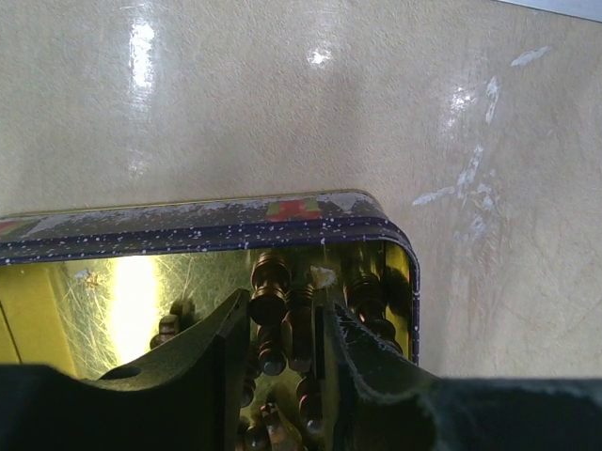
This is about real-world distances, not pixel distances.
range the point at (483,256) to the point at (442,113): 6.6 centimetres.
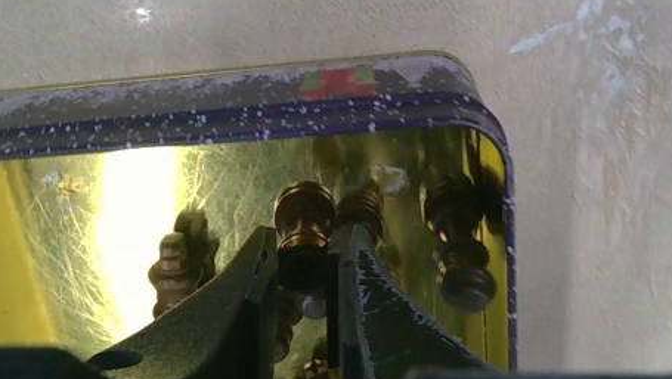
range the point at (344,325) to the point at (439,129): 9.7 centimetres.
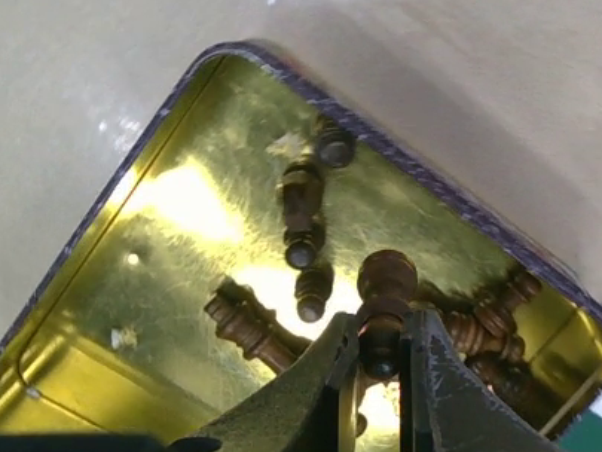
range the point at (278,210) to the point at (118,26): 8.5 centimetres.
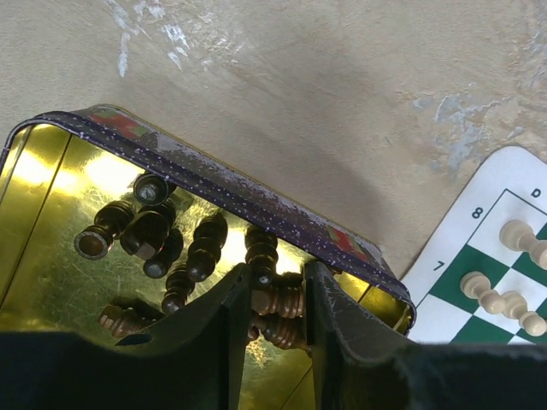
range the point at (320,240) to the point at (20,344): 12.4 centimetres.
